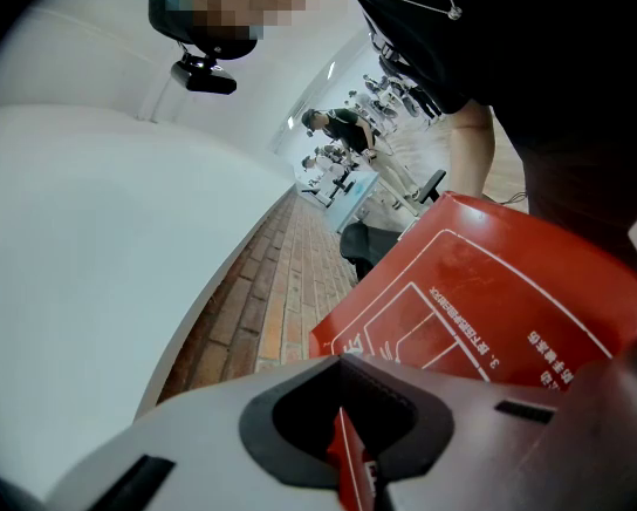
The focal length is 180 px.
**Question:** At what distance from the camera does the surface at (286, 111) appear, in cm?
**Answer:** Approx. 247.2 centimeters.

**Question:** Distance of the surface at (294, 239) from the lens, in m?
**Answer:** Approx. 1.072 meters.

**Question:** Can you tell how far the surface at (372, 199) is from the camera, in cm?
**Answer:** Approx. 288.7 centimeters.

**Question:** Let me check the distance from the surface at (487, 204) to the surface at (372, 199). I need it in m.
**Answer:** Approx. 3.069 meters.

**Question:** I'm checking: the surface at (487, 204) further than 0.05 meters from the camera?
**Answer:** Yep.

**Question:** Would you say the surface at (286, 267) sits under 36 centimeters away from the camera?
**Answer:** Nope.

